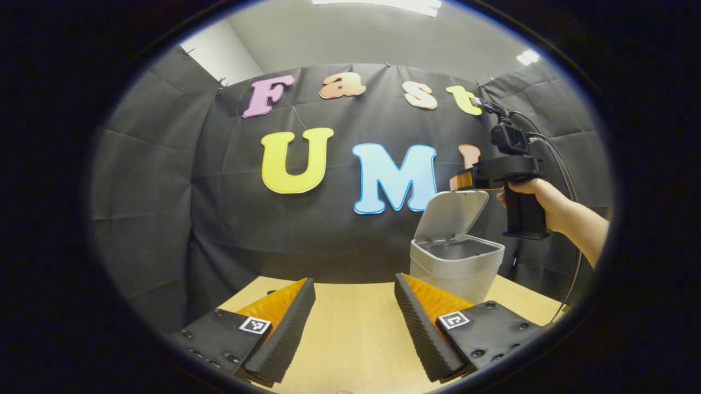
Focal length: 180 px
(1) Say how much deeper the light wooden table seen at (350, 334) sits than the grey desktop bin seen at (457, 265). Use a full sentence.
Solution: Along the optical axis, the light wooden table seen at (350, 334) is offset behind the grey desktop bin seen at (457, 265) by 8.8 cm.
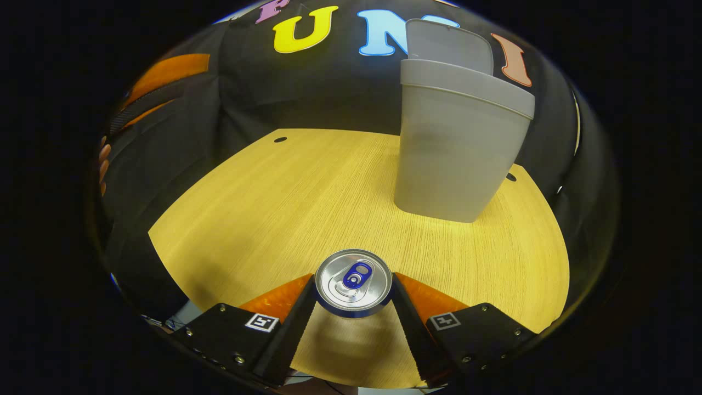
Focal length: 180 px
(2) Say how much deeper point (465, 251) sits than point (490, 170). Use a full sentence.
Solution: Along the optical axis, point (465, 251) is offset behind point (490, 170) by 4.0 cm.
